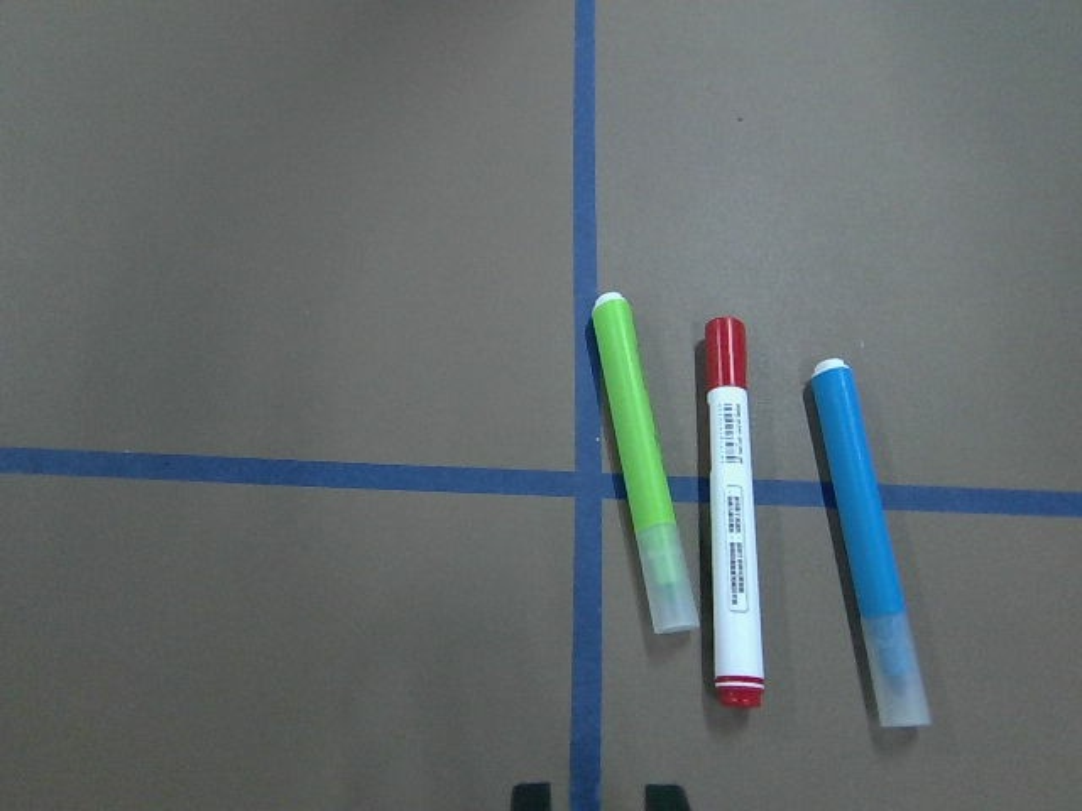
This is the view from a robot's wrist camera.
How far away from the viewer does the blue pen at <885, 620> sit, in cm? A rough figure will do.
From where the picture was taken, the blue pen at <885, 620> is about 26 cm away.
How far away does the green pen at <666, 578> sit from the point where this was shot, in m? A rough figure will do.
The green pen at <666, 578> has a depth from the camera of 0.27 m.
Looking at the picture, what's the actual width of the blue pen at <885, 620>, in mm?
Edge to edge, the blue pen at <885, 620> spans 14 mm.
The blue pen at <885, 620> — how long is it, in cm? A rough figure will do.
End to end, the blue pen at <885, 620> spans about 13 cm.
